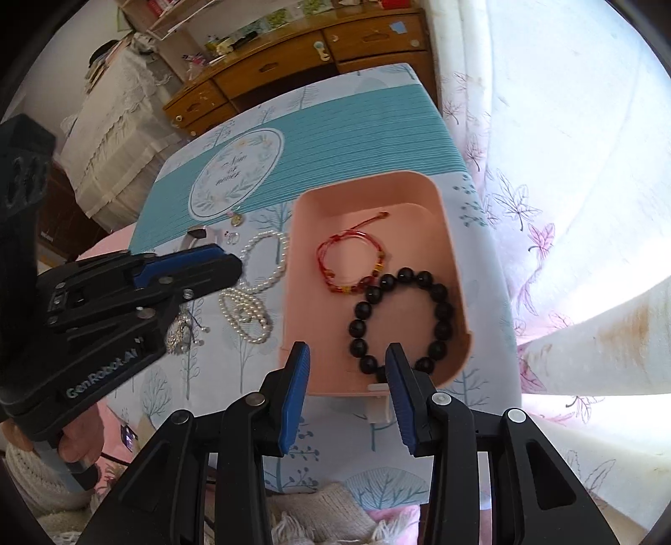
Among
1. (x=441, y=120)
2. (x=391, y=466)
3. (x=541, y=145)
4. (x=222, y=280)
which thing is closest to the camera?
(x=222, y=280)

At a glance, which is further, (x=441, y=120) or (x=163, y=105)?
(x=163, y=105)

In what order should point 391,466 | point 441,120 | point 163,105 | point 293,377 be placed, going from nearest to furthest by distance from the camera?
point 293,377
point 391,466
point 441,120
point 163,105

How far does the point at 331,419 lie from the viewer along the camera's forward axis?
0.20 m

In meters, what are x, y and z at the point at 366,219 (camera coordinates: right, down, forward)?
(0.023, -0.068, 0.252)

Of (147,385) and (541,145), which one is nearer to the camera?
(541,145)

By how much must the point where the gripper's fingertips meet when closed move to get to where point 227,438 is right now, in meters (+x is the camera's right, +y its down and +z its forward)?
(-0.034, 0.007, -0.071)

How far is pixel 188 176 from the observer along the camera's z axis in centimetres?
43.2

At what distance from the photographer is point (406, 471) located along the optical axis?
0.538ft

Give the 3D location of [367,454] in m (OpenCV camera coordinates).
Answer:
(0.019, 0.138, 0.179)

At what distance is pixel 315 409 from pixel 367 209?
198mm

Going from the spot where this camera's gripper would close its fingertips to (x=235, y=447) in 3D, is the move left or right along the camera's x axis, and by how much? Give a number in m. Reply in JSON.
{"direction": "left", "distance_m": 0.031}

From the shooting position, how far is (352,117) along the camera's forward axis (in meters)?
0.33

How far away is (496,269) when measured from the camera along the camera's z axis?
19.7 cm

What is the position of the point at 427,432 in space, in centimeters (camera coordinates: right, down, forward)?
(2.5, 4.4, 6.6)

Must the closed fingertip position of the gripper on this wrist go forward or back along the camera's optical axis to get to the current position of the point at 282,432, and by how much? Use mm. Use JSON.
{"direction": "back", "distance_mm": 61}

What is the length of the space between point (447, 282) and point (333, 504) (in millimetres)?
215

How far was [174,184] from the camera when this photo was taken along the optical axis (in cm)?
44.7

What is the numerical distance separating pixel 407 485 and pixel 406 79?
22.10 inches

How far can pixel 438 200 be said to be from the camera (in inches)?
7.57

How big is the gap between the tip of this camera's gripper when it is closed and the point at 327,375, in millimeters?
88

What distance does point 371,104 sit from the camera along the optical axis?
0.33 metres

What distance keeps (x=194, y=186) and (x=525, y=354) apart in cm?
57.6

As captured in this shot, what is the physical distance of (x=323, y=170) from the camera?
300 millimetres

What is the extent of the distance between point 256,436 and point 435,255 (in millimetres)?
197

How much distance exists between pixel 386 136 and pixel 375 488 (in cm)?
38.4
